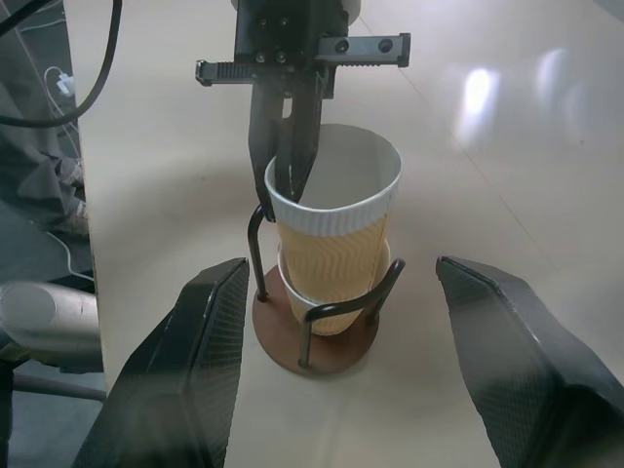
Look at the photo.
- Along the viewing direction, how far away is the surface at (60, 189)?
1. 122.1 cm
2. 63.6 cm
3. 33.1 cm
- 1.
- Which has the lower depth value, the surface at (44, 321) or the surface at (59, 189)?
1. the surface at (59, 189)
2. the surface at (44, 321)
- 2.
- Which is closer: the surface at (41, 195), the surface at (381, 155)?
1. the surface at (381, 155)
2. the surface at (41, 195)
- 1.
